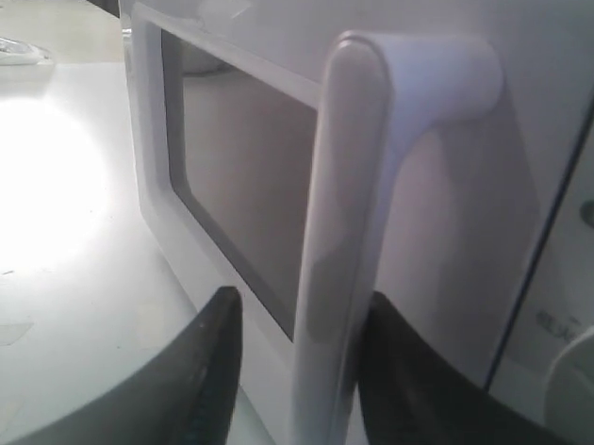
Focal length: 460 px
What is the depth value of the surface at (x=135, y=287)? Its depth is about 357 millimeters.
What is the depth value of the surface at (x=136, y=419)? Its depth is about 63 millimeters.
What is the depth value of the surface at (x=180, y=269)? Its depth is about 314 millimeters.
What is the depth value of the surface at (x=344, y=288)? Its depth is about 94 millimeters.
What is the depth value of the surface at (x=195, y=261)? Its depth is about 291 millimeters.
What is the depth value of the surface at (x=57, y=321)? Its depth is about 319 millimeters.
